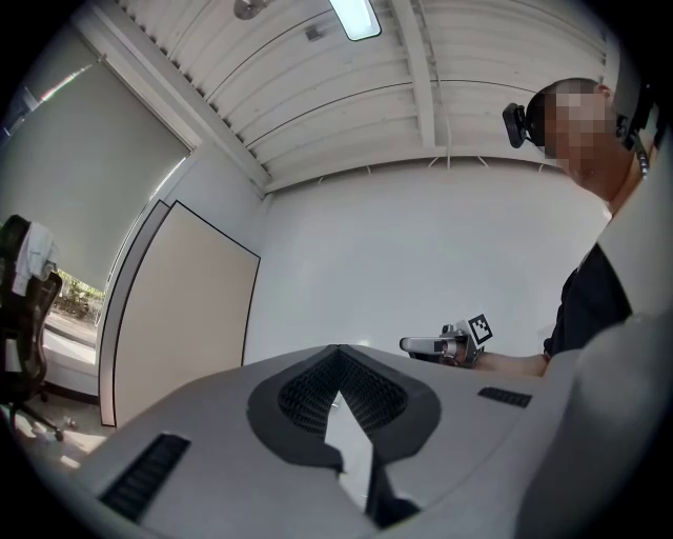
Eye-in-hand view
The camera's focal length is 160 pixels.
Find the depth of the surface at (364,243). 113.2 cm.
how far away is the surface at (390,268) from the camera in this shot 97.6 cm.
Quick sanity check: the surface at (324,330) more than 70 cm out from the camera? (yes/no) Yes.
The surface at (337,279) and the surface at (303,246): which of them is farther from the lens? The surface at (303,246).
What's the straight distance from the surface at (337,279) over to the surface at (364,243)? 32.6 cm.
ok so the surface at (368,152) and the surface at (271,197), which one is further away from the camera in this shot The surface at (271,197).
